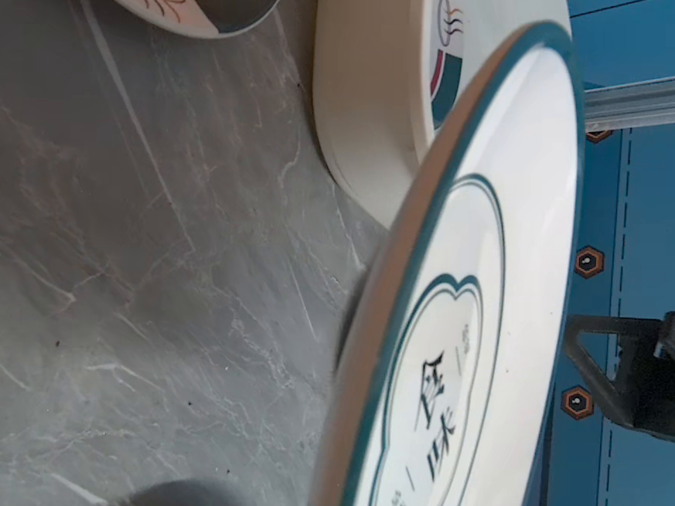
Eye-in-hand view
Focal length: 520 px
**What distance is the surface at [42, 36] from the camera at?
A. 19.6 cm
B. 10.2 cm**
A. 19.6 cm

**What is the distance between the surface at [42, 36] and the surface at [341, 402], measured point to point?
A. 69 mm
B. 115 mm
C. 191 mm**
C. 191 mm

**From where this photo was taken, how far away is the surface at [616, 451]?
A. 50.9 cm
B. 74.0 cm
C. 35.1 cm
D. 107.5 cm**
B. 74.0 cm

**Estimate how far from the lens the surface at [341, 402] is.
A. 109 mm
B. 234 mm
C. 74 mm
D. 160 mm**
C. 74 mm

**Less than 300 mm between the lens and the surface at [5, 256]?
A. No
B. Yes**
B. Yes

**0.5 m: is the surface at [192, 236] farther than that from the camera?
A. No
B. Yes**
A. No

